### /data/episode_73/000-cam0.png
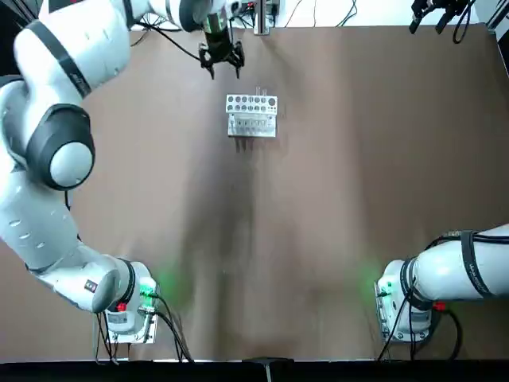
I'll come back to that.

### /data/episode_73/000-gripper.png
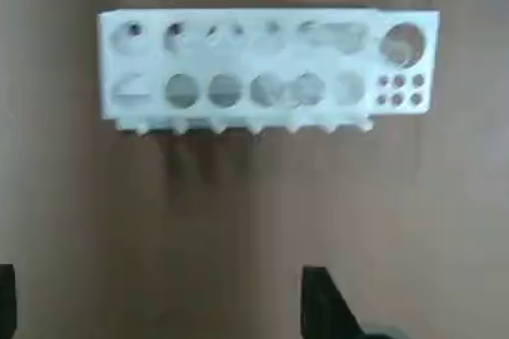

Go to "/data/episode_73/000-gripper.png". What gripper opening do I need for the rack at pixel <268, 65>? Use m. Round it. ~0.08 m
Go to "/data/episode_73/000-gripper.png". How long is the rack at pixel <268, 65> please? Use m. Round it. ~0.22 m
